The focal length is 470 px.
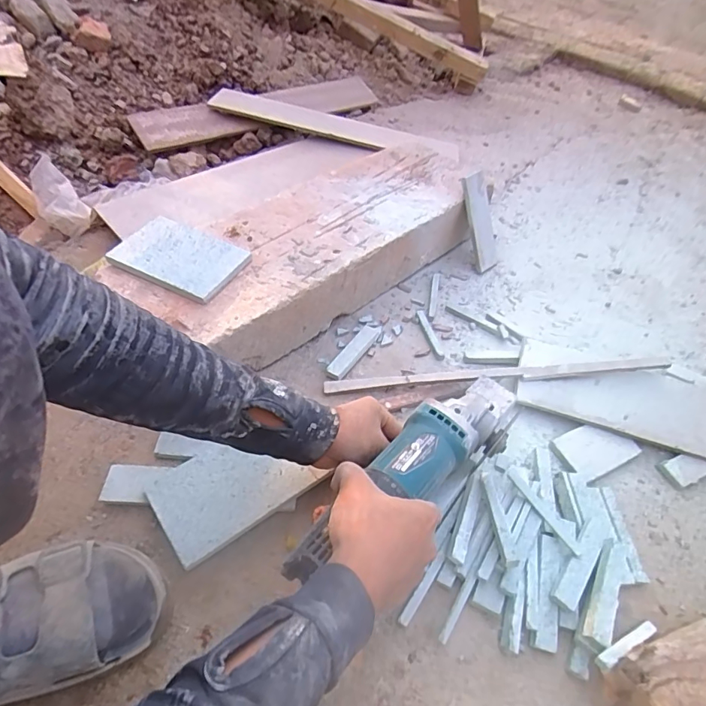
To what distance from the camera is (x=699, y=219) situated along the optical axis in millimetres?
972

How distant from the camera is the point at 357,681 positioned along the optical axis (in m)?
0.398

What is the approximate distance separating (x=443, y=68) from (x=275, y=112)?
648 millimetres

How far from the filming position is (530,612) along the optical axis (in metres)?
0.429

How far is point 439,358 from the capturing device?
0.651 metres

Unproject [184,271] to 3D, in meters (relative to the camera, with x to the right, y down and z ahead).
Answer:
(-0.207, -0.100, 0.571)

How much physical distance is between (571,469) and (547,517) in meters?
0.089

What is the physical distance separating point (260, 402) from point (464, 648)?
0.955 feet

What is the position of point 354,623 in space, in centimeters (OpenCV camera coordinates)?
(0.1, 15.2, 26.2)

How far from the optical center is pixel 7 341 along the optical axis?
159mm

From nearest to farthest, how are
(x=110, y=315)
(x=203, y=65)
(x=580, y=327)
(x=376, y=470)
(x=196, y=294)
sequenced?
(x=110, y=315) → (x=376, y=470) → (x=196, y=294) → (x=580, y=327) → (x=203, y=65)

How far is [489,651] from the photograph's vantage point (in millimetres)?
420

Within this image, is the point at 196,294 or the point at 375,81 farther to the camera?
the point at 375,81

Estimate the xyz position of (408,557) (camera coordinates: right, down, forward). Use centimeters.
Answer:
(3.8, 14.0, 31.9)

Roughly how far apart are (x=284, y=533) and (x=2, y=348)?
0.382 metres

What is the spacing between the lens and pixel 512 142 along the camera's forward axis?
1.157 m

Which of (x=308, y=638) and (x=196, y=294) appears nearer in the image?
(x=308, y=638)

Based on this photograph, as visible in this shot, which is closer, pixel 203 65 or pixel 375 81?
pixel 203 65

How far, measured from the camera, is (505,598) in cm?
43.9

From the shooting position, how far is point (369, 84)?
131.9cm

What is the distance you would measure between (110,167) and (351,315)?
591 mm

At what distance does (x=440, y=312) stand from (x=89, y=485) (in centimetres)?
51.5

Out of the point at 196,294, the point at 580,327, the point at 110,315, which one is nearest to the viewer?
the point at 110,315
